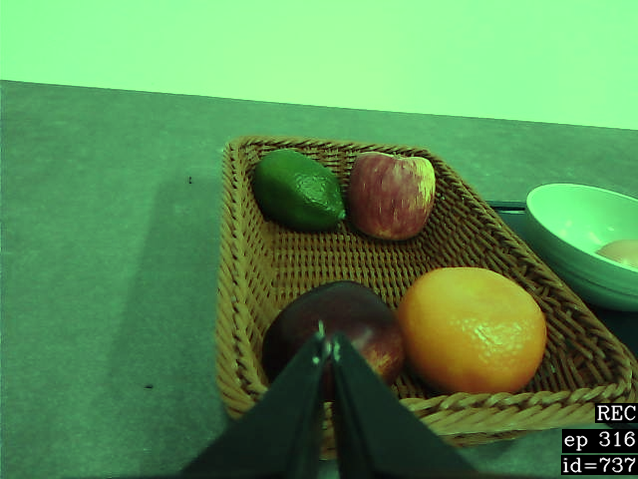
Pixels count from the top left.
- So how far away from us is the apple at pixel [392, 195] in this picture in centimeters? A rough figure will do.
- ~34 centimeters.
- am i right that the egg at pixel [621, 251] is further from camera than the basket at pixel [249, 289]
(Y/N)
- Y.
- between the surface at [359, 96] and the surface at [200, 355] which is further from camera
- The surface at [359, 96].
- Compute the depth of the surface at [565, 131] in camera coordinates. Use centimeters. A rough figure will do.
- ~79 centimeters.
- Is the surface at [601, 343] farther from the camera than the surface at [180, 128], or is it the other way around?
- The surface at [180, 128].
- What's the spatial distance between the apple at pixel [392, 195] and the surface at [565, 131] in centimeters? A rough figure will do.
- ~59 centimeters.
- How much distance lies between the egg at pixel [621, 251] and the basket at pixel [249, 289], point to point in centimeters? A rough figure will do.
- ~30 centimeters.
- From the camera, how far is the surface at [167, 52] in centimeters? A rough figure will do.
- ~63 centimeters.
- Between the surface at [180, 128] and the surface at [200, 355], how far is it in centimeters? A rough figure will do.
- ~37 centimeters.
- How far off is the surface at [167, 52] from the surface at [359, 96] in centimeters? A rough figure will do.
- ~29 centimeters.
